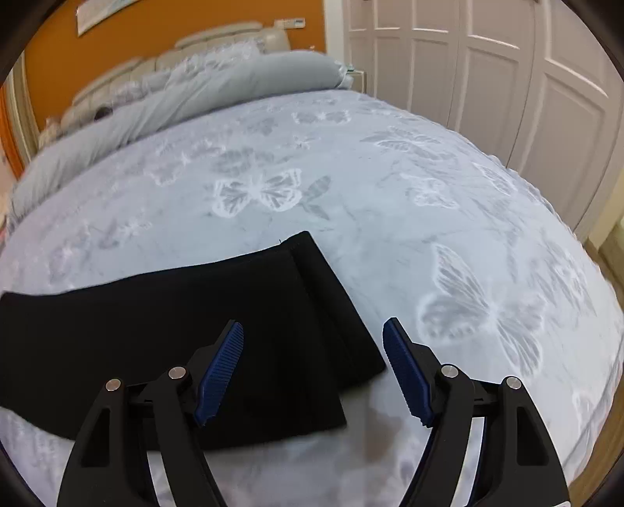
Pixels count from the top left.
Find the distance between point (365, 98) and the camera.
That's 579 millimetres.

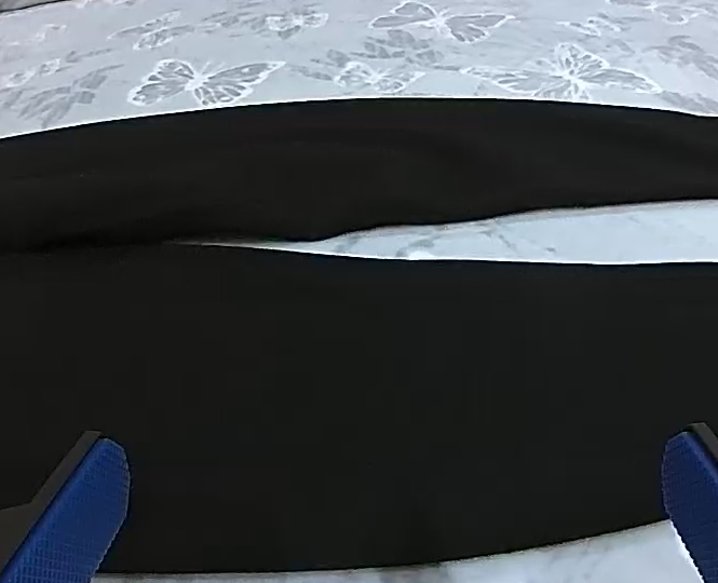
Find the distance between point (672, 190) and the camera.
That's 391 millimetres.

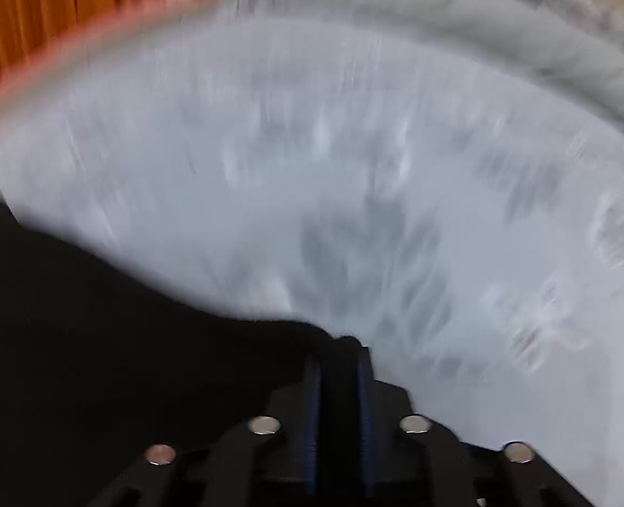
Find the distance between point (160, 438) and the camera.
That's 112 millimetres.

